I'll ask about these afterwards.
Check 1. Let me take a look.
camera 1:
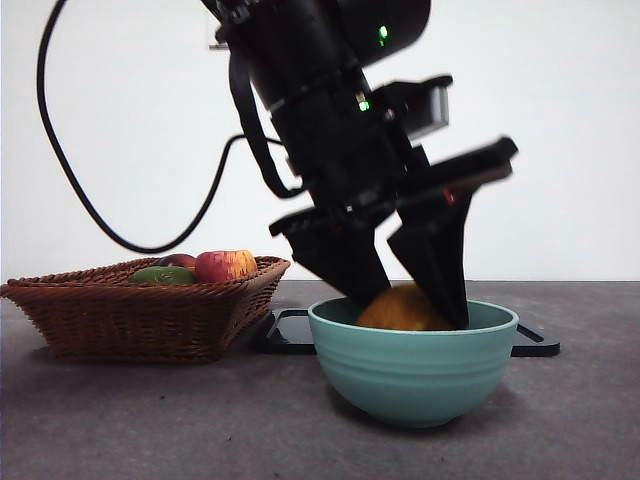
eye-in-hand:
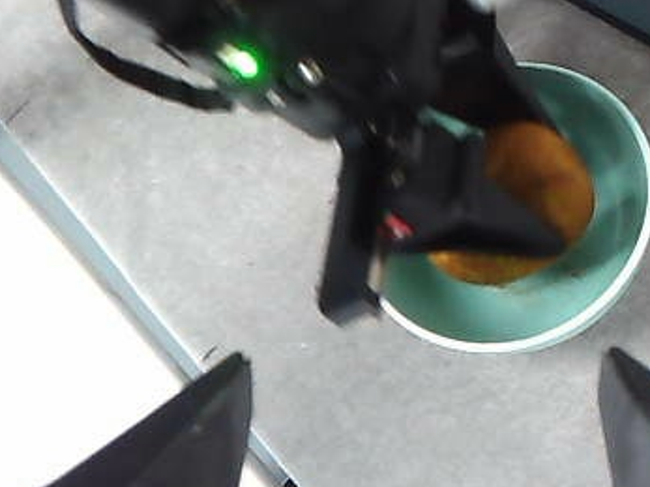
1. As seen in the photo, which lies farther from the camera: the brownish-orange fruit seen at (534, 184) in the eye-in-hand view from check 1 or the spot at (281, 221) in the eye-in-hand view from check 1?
spot at (281, 221) in the eye-in-hand view from check 1
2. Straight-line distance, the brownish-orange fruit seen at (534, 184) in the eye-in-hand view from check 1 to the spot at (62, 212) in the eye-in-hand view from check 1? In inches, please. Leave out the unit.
11.7
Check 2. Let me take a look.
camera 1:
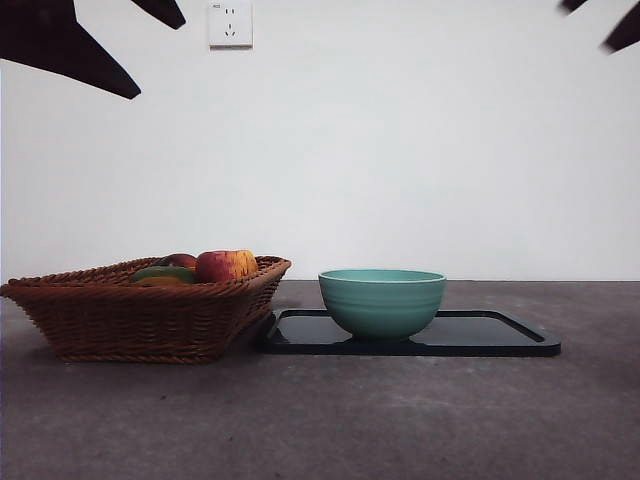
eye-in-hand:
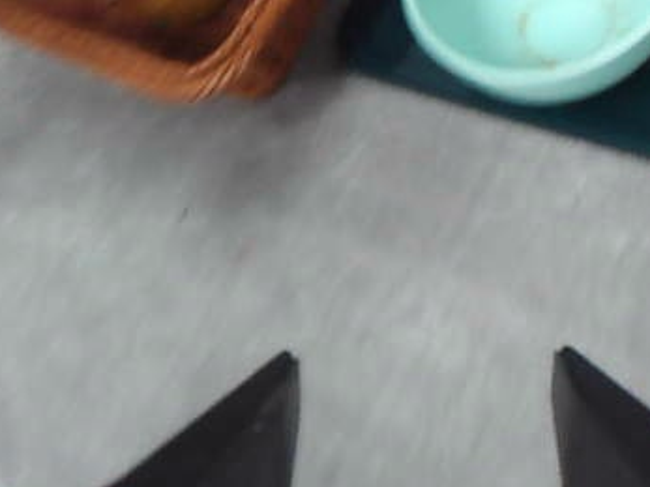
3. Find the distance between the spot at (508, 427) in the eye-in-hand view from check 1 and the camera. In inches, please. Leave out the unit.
13.4
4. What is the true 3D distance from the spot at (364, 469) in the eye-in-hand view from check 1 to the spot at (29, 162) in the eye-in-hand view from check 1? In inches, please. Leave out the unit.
11.2
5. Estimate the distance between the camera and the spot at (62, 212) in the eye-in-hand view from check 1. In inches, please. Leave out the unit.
19.4
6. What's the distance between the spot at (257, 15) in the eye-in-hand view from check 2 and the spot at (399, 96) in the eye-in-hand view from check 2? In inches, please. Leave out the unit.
3.1
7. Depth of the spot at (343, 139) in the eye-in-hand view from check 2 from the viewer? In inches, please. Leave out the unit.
16.2
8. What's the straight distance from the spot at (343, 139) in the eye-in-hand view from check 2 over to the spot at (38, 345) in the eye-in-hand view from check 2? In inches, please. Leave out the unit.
7.2
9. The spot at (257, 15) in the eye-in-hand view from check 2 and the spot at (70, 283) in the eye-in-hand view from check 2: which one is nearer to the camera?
spot at (257, 15) in the eye-in-hand view from check 2
